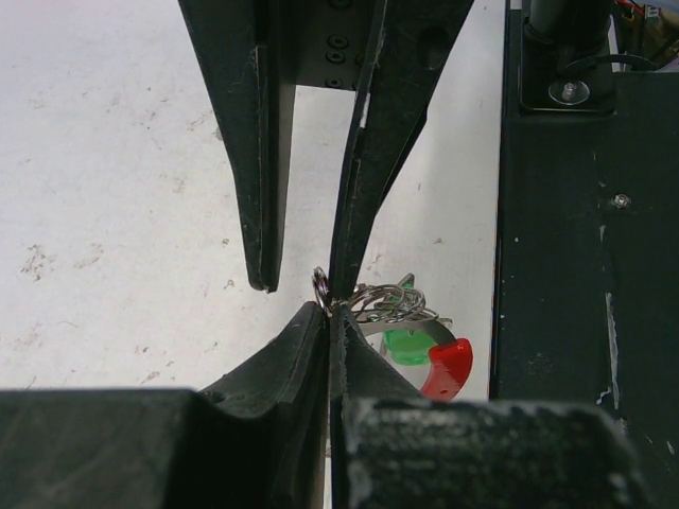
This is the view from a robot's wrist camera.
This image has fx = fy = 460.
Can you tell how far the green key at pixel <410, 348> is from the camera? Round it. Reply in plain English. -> The range from the camera to the green key at pixel <410, 348> is 19 centimetres.
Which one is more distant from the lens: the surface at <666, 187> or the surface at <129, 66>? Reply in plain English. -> Comparing the surface at <129, 66> and the surface at <666, 187>, the more distant object is the surface at <129, 66>.
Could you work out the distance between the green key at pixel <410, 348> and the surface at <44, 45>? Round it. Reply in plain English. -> The 3D distance between the green key at pixel <410, 348> and the surface at <44, 45> comes to 60 centimetres.
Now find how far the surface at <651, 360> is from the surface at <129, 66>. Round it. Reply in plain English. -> The surface at <129, 66> and the surface at <651, 360> are 53 centimetres apart.
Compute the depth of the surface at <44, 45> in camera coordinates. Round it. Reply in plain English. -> The camera is separated from the surface at <44, 45> by 55 centimetres.
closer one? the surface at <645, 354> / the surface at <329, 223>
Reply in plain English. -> Between the surface at <645, 354> and the surface at <329, 223>, the lens is nearest to the surface at <645, 354>.
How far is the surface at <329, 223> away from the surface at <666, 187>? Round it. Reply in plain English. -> A straight line from the surface at <329, 223> to the surface at <666, 187> would be 24 centimetres long.
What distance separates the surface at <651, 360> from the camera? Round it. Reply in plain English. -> From the viewpoint of this photo, the surface at <651, 360> is 25 centimetres away.
